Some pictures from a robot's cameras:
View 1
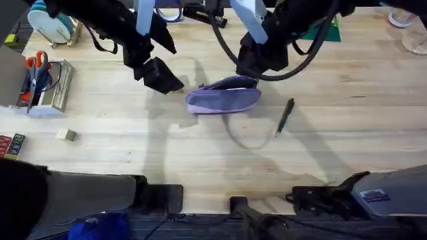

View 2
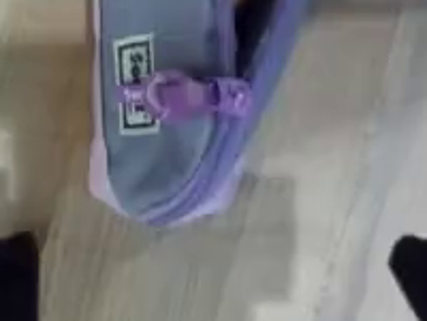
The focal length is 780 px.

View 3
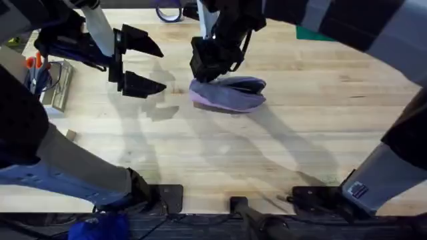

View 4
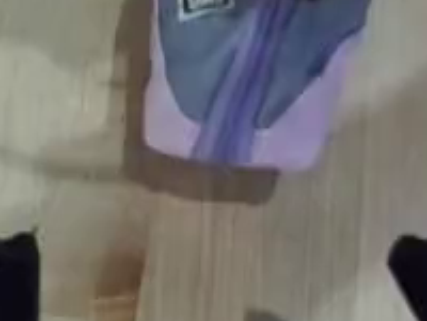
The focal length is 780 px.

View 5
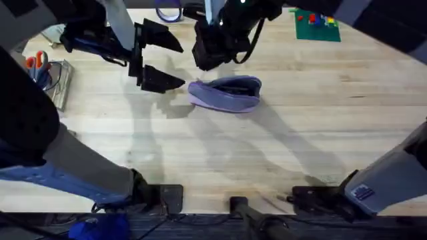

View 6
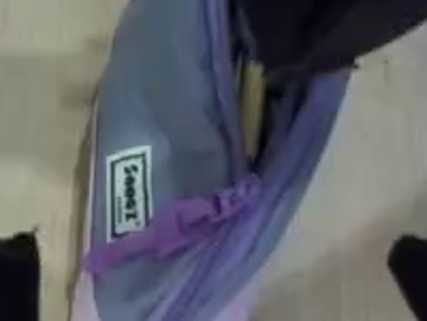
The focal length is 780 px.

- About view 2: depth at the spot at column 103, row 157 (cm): 35.8
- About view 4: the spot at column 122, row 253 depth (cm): 33.6
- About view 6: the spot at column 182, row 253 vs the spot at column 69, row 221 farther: spot at column 69, row 221
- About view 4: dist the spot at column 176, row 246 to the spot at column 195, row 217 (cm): 1.7
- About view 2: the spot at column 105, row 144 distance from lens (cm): 33.6
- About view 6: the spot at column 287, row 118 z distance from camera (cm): 28.8
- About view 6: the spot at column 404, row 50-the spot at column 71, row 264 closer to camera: spot at column 71, row 264
